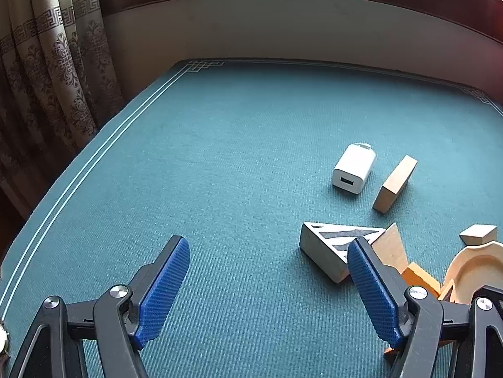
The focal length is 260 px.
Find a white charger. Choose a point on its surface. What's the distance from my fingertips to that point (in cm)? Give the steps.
Where the fingertips would meet: at (266, 237), depth: about 13.1 cm
White charger: at (352, 168), depth: about 21.6 cm
Ahead = object depth - fingertip depth = 21.6 - 13.1 = 8.5 cm
Right of the fingertips: about 7.6 cm
Down from the fingertips: about -3.7 cm
Distance = sqrt(ahead^2 + right^2 + down^2) = sqrt(8.5^2 + 7.6^2 + (-3.7)^2) = 12.0 cm
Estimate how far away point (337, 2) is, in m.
0.418
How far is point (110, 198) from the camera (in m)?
0.219
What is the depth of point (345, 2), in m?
0.414
